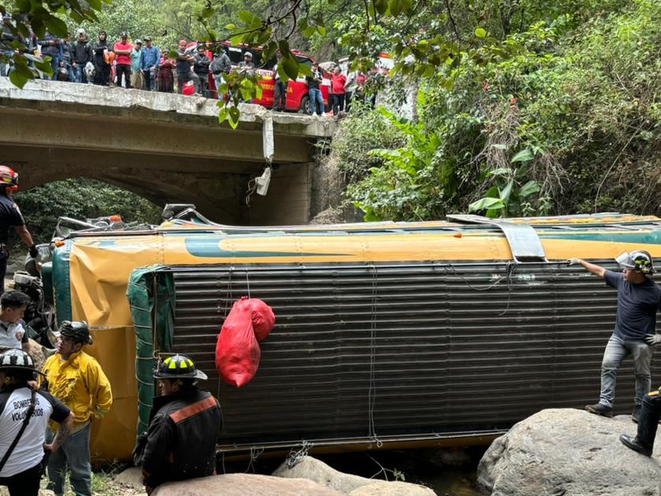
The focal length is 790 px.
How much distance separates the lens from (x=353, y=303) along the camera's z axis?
24.1ft

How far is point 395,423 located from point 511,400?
1216 mm

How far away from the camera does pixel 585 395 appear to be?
8.04 m

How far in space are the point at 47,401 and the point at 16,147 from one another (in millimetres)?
17640

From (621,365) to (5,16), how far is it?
6.44 m

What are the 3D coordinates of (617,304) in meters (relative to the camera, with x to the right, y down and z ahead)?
(2.80, 0.56, 7.96)

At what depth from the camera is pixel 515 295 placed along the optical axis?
7.85 meters

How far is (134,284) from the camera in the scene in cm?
668

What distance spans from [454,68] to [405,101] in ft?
37.5

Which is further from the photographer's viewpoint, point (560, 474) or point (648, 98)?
point (648, 98)

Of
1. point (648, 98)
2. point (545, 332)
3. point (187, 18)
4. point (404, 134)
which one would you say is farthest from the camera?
point (187, 18)

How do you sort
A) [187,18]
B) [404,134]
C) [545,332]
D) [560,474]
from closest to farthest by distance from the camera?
[560,474] < [545,332] < [404,134] < [187,18]

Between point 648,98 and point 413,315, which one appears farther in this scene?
point 648,98

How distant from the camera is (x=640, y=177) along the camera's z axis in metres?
11.9

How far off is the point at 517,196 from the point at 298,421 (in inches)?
259

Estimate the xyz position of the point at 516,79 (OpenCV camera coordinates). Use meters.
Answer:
(3.01, -2.73, 13.23)

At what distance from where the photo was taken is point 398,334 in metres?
7.48

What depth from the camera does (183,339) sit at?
6.73 meters

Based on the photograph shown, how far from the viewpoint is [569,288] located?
8011 mm

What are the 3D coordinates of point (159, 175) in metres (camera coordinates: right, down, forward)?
(-5.11, -2.15, 23.45)

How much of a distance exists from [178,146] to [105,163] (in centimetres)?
339

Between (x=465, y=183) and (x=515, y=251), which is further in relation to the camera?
(x=465, y=183)

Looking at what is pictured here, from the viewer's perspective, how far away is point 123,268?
700cm
